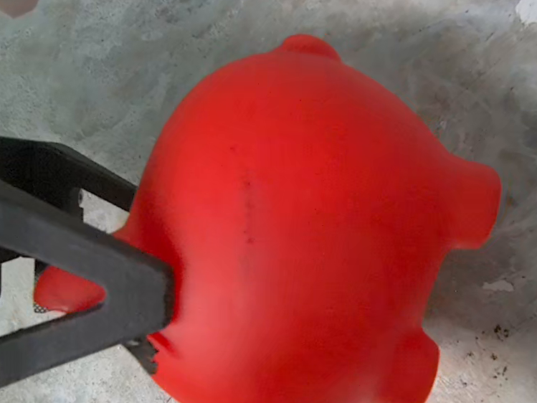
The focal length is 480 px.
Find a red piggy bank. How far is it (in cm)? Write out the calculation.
Location: (304, 209)
Endpoints: (141, 183), (423, 311)
Apparent span = sqrt((423 - 141)^2 + (311 - 183)^2) = 310 px
Real span: about 8.6 cm
Distance = focal length * real span / apparent span = 480 * 8.6 / 310 = 13.3 cm
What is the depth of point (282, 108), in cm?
12.5
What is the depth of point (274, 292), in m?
0.122
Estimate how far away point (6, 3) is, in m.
0.144
